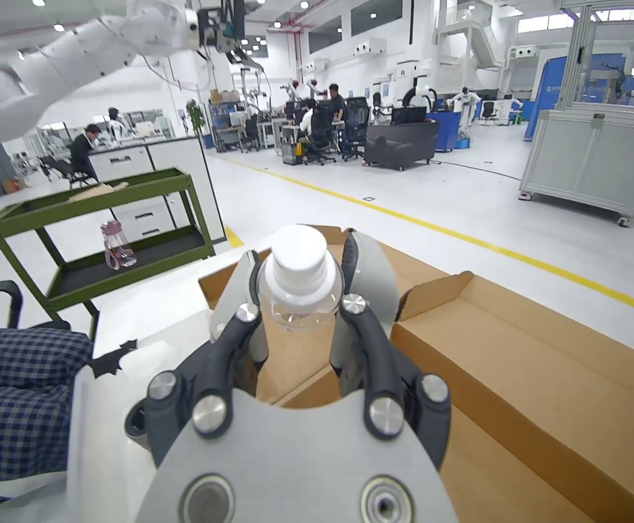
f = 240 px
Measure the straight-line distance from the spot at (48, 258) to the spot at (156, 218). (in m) approx. 1.30 m
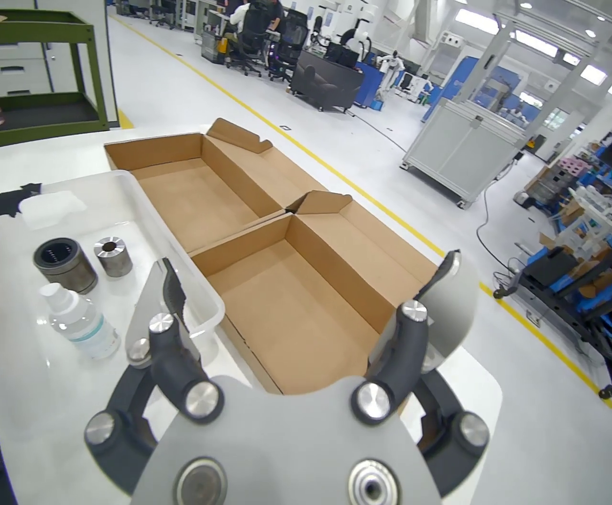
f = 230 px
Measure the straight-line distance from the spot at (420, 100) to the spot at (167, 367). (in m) approx. 8.94 m
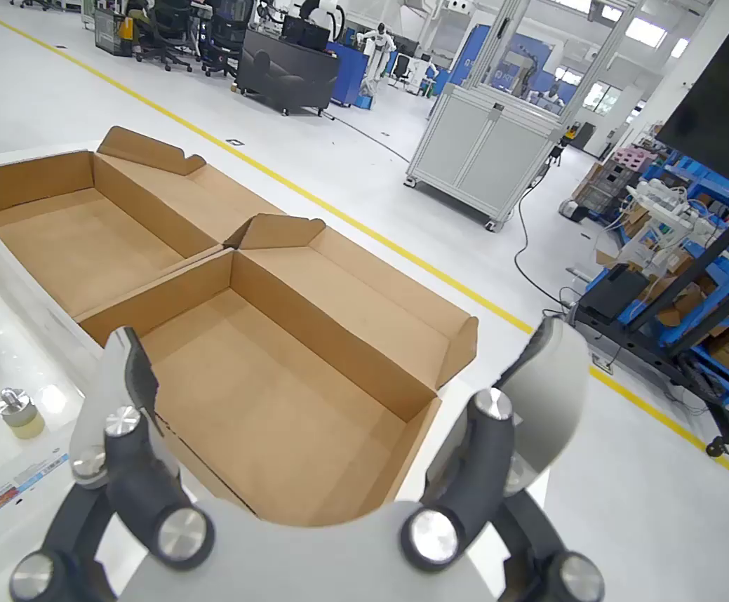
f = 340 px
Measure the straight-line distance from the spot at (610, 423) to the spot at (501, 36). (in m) approx. 2.71 m
